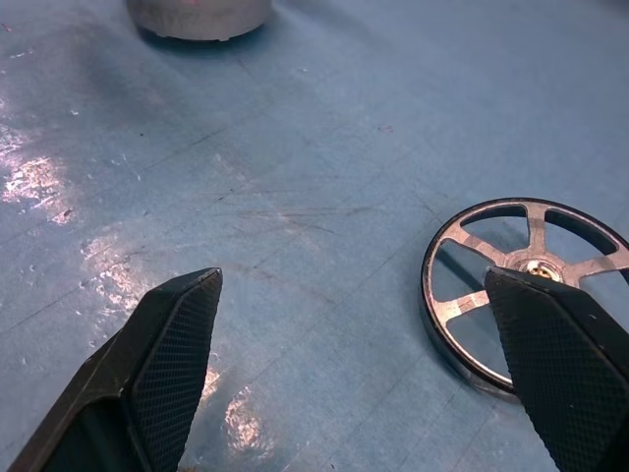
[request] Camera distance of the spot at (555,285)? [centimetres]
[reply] ~8.0 cm
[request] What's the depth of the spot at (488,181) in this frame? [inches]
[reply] ~8.4 in
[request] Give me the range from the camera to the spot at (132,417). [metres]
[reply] ~0.060 m
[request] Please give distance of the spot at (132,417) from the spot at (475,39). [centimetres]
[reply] ~33.5 cm
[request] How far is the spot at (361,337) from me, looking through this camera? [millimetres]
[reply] ~155 mm
